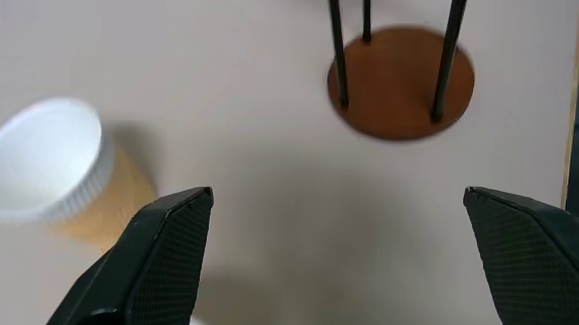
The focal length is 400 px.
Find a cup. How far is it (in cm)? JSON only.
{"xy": [49, 169], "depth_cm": 22.8}
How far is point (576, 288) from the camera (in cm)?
6.3
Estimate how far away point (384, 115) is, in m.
0.274
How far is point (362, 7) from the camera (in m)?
0.328
